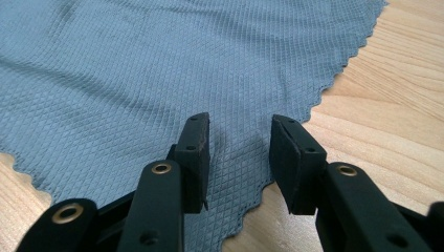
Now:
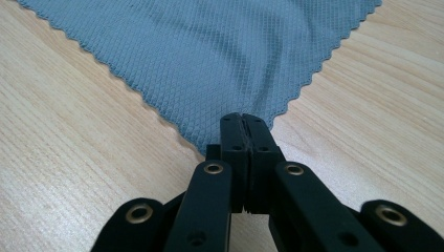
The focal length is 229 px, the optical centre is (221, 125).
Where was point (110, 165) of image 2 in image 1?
out of view
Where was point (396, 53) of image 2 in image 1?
[383, 142]
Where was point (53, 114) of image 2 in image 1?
out of view
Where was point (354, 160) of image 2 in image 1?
out of view
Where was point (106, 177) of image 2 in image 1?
out of view
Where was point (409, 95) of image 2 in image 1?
hidden
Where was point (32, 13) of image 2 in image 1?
out of view
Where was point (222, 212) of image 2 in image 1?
on the gripper
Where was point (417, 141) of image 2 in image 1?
out of view
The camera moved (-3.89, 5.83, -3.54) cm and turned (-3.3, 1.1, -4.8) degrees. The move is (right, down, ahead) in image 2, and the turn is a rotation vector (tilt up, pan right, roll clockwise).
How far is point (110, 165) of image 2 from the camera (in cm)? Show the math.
In image 1: out of view, so can't triangulate
Depth ≈ 10.5 cm
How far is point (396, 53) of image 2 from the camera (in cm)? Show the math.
In image 1: (383, 142)
Lens distortion: small
Without the rotation = (383, 142) rotated by (3.3, -1.1, 4.8) degrees = (374, 142)
Parallax in y = 142 − 53 = 89 px
Pixels from centre = 142 − 125 = 17 px
Depth = (focal length × move down − pixels from centre × move ahead) ÷ parallax = (229 × 5.83 − 17 × (-3.54)) ÷ 89 = (1335.07 − (-60.18)) ÷ 89 = 1395.25 ÷ 89 = 15.7 cm
